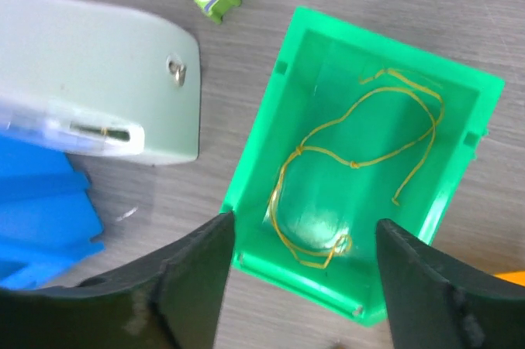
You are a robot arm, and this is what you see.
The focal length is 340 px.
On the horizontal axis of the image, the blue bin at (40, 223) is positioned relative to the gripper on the left.
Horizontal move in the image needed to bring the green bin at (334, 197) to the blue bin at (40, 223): left.
